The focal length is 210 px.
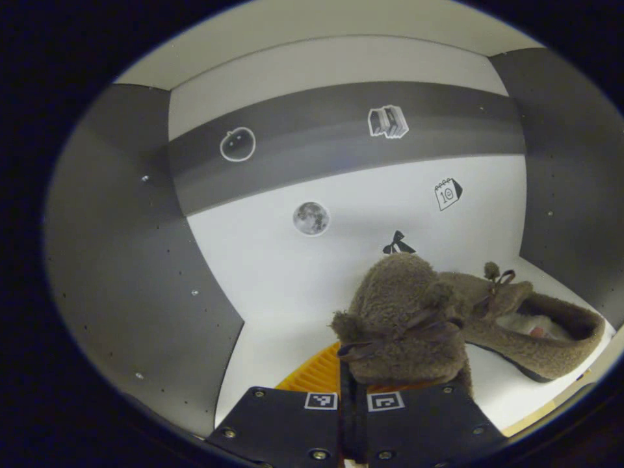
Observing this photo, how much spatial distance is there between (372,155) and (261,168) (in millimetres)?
120

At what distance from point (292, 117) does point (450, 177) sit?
201 millimetres

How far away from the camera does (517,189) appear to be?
195 millimetres

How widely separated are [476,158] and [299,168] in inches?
8.80

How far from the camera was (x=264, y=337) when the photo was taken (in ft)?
0.895

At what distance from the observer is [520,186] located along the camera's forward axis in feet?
0.631

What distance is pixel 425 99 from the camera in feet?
0.545

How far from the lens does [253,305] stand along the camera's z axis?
0.934ft

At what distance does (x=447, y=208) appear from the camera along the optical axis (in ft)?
0.716

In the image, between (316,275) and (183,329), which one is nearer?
(183,329)

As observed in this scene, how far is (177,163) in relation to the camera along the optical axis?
8.16 inches

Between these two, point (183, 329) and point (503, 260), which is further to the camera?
point (503, 260)

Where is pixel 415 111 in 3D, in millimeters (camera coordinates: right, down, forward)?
(109, -160, 175)

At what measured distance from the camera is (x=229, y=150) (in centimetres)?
20.3

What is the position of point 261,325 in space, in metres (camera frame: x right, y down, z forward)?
(-0.085, 0.162, 0.295)

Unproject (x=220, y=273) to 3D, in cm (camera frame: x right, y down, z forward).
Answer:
(-12.9, 6.0, 26.5)

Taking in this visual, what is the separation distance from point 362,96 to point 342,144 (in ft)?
0.230

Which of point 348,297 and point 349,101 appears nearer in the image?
point 349,101

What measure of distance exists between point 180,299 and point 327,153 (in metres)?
0.242

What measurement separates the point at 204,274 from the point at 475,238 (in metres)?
0.384

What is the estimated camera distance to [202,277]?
243 millimetres
